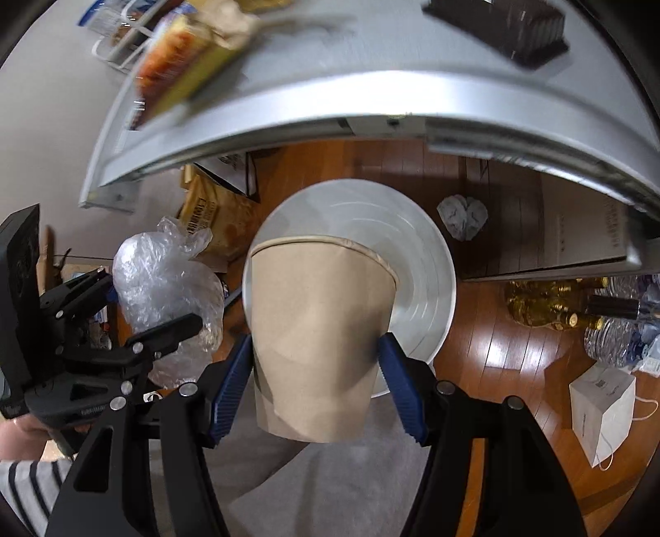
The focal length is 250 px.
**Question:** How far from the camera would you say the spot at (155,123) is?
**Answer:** 119 millimetres

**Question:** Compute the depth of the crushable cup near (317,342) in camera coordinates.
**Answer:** 103 millimetres

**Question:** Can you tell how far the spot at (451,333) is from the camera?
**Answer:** 684 millimetres

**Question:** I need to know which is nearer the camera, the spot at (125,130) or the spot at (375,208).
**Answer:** The spot at (125,130)

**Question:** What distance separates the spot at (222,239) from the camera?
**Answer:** 800 millimetres

